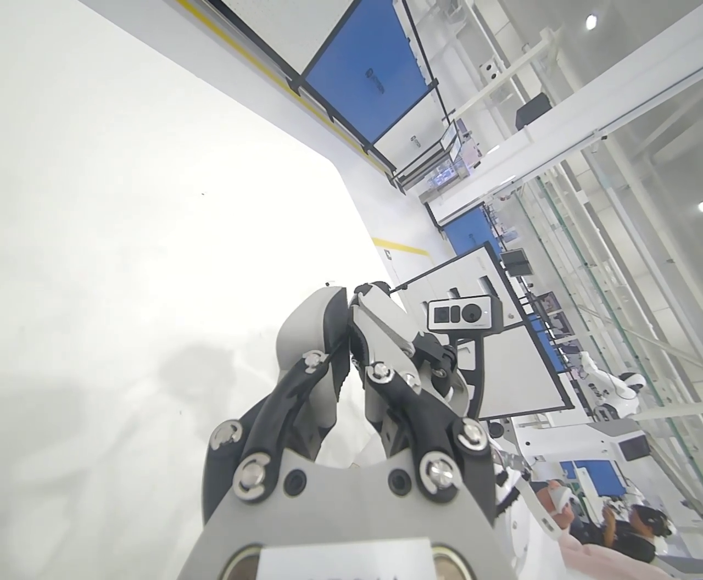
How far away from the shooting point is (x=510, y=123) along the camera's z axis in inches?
136.88

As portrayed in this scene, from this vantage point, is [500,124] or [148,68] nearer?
[148,68]

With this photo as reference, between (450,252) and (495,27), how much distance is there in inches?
122.88

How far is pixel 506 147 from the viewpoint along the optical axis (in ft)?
9.102

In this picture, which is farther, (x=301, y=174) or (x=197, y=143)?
(x=301, y=174)

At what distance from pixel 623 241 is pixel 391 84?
11.791 ft

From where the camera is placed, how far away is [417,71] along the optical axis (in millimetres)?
2227

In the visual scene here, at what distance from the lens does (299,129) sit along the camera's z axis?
6.079 feet

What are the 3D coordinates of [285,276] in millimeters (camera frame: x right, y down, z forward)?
(-85, -42, 343)

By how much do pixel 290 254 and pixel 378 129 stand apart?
306.8 centimetres

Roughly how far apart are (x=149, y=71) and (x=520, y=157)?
11.415 feet

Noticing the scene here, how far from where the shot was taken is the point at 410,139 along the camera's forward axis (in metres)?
3.033

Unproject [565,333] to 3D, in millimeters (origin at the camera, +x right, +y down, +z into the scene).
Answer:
(3154, 380, 3554)

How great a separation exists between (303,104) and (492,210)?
2.932m

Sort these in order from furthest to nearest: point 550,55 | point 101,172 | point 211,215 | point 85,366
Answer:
point 550,55 > point 211,215 > point 101,172 > point 85,366

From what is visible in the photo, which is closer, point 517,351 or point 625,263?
point 517,351

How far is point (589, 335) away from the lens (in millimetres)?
3573

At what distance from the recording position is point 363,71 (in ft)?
6.861

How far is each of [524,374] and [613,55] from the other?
414.9 cm

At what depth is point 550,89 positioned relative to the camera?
3.105 metres

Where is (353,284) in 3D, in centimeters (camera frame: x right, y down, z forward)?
(1.2, -4.3, 47.3)

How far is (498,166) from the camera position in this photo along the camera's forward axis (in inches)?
111.90

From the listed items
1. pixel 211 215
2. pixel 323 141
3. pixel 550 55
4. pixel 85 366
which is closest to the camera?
pixel 85 366
